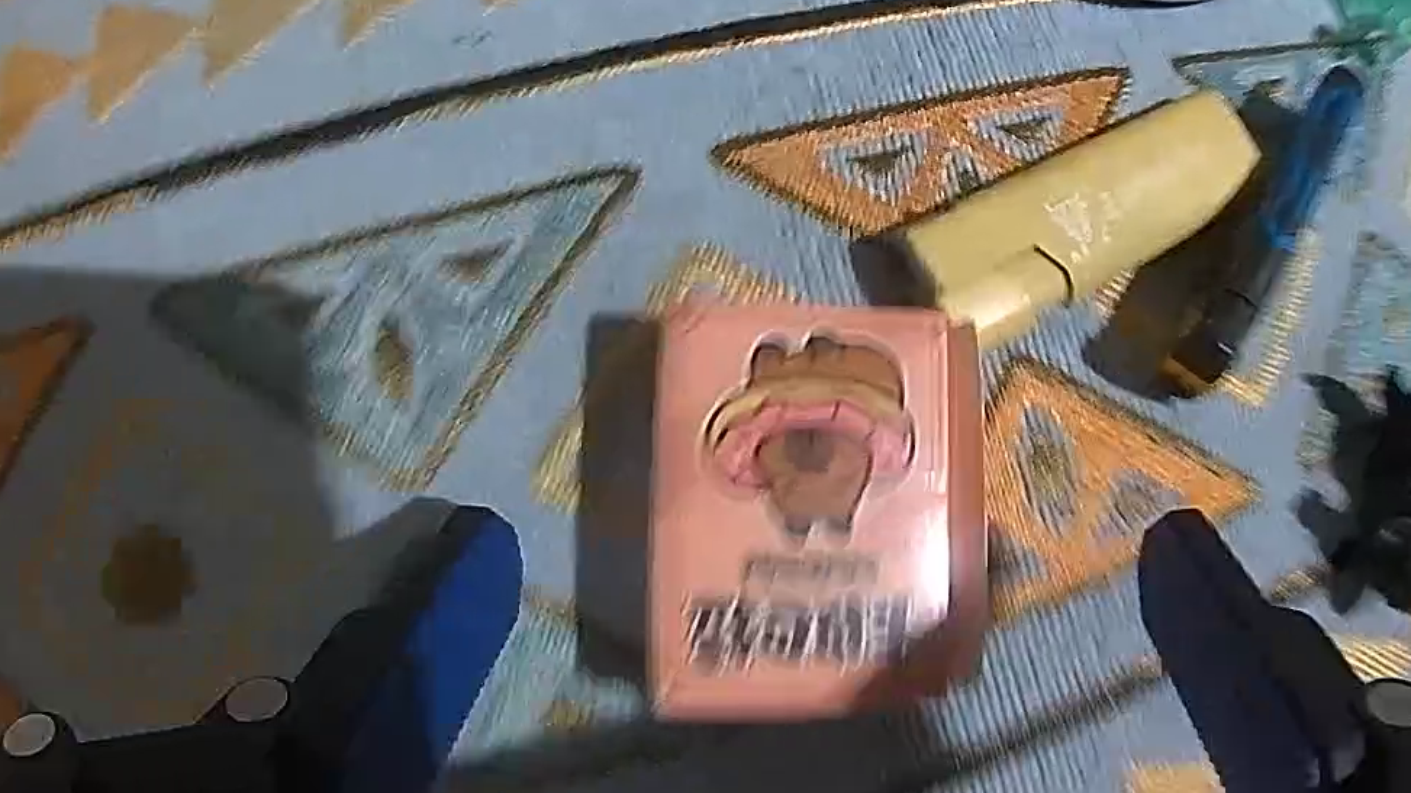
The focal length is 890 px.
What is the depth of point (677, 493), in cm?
11.2
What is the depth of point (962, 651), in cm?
11.2
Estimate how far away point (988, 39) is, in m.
0.168
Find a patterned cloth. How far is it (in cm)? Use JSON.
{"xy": [181, 215], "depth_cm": 12.3}
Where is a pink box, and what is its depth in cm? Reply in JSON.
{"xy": [818, 444], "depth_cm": 11.6}
